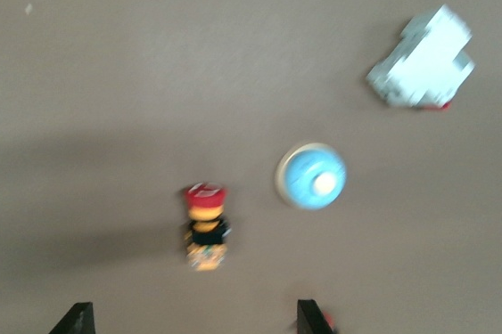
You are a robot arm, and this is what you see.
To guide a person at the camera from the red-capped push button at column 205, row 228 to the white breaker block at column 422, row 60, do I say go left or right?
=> right
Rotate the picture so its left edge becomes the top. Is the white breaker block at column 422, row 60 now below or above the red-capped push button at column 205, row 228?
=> below
